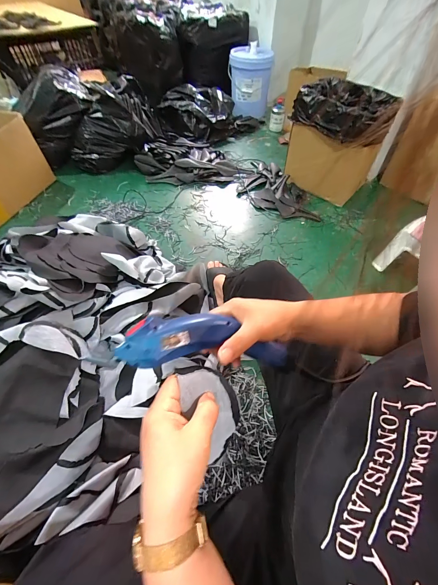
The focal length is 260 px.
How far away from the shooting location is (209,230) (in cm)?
118.5

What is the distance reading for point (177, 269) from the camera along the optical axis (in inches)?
42.12

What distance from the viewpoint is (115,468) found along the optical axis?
1.996ft

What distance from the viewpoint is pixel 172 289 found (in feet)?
2.742

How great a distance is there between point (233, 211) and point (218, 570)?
1.207m

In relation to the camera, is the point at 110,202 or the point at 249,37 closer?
the point at 110,202

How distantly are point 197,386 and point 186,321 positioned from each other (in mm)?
72

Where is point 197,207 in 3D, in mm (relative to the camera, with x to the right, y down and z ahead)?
(-101, -420, 1284)

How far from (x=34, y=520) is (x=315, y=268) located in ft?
3.495

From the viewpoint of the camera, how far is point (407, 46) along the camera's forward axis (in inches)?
41.36

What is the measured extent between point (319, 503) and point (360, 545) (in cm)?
4.3

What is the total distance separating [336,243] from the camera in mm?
1116

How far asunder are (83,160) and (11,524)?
57.06 inches

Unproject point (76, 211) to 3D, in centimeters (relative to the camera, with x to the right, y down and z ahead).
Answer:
(-66.0, -38.0, 124.7)

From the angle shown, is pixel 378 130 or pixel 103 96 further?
pixel 103 96

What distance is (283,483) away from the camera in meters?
0.334

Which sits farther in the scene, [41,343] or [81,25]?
[81,25]

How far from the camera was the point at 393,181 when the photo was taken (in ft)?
4.106

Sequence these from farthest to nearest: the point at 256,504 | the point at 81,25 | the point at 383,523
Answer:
the point at 81,25 > the point at 256,504 > the point at 383,523

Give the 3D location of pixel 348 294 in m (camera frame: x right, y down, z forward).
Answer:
(0.510, 0.005, 1.003)

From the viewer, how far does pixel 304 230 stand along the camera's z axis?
1.176 metres

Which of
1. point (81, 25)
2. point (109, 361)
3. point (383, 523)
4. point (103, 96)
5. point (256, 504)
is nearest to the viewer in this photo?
point (383, 523)

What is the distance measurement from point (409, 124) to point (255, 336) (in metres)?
1.452
